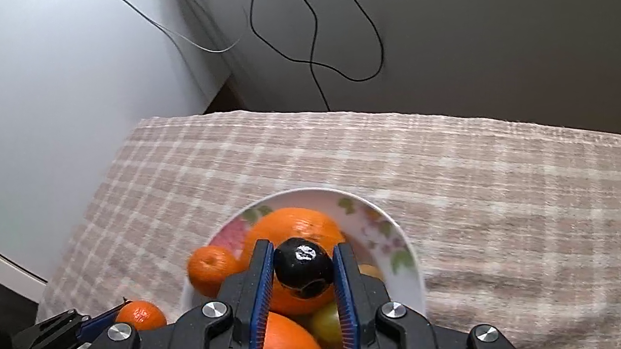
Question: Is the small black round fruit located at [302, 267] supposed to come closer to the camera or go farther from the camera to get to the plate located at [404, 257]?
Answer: Farther

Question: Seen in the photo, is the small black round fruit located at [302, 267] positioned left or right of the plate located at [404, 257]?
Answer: Left

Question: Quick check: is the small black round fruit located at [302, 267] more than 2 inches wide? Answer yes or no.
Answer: No

